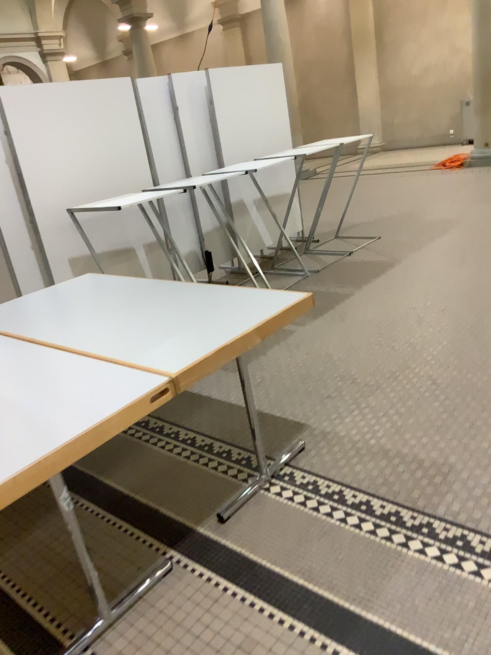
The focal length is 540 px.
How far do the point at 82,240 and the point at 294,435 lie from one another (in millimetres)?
2360

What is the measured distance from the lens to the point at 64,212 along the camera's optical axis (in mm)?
4023

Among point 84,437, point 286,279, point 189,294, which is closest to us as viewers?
point 84,437

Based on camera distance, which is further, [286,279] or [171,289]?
[286,279]

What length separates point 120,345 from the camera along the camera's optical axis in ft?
6.97

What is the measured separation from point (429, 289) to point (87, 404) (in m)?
3.21

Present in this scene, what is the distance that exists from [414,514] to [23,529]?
5.27 feet

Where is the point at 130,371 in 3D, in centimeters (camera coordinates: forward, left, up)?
(189, 40, -18)

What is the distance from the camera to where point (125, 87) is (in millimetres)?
4379

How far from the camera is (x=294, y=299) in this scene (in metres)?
2.31

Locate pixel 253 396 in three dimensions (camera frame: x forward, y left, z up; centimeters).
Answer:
(308, -5, -43)

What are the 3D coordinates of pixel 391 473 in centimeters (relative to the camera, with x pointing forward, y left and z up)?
(229, -62, -64)

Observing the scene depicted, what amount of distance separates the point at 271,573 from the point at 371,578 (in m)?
0.34

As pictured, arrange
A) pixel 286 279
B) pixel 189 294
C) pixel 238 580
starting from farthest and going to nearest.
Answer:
1. pixel 286 279
2. pixel 189 294
3. pixel 238 580

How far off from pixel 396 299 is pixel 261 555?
263cm

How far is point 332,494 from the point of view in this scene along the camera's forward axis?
2225 millimetres

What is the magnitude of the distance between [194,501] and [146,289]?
109 centimetres

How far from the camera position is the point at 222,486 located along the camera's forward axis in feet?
7.86

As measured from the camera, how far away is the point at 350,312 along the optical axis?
4039 millimetres

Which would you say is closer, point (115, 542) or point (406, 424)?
point (115, 542)

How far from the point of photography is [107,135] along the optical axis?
4312mm

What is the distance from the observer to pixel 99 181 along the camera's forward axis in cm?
430

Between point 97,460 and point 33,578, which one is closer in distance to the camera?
point 33,578
